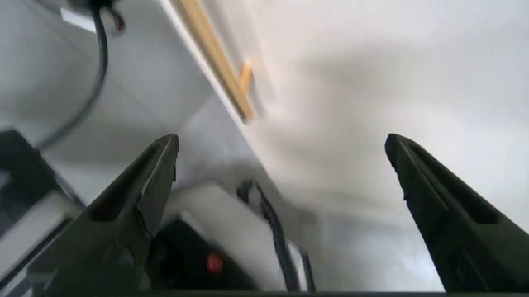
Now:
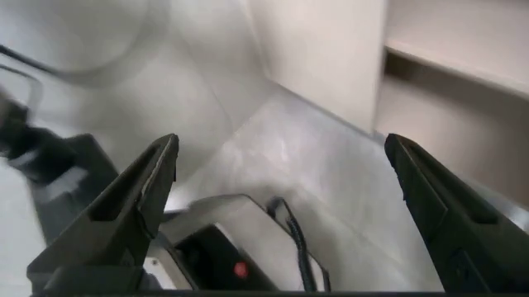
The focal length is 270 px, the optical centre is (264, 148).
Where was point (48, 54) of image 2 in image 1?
out of view
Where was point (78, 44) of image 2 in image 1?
out of view
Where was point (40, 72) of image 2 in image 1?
out of view
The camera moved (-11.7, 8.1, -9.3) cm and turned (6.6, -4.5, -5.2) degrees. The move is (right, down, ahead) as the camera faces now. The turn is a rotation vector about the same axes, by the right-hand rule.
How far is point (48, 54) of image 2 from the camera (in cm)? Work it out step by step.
In image 1: out of view, so can't triangulate
Estimated depth ≈ 52.4 cm
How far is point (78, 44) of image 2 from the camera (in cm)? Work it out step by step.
In image 1: out of view, so can't triangulate
Estimated depth ≈ 54.5 cm
